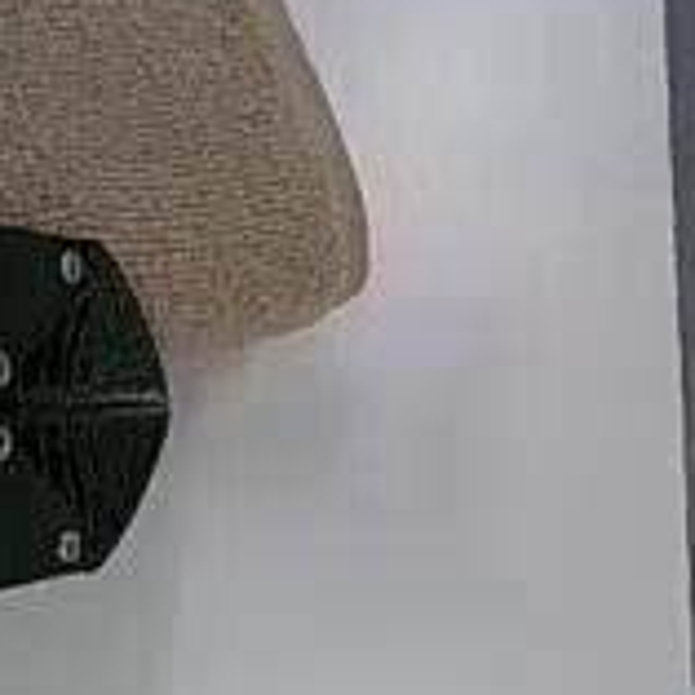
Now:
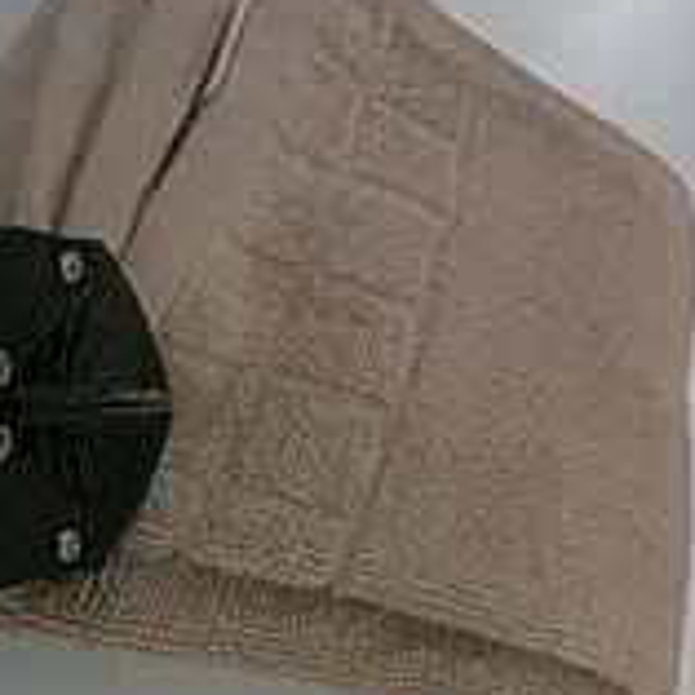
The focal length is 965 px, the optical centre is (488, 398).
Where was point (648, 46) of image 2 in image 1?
out of view
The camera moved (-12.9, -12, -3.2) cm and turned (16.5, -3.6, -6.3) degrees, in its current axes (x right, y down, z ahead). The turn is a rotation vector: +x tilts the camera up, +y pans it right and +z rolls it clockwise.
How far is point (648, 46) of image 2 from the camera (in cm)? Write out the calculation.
In image 1: out of view, so can't triangulate
Estimated depth ≈ 43.5 cm
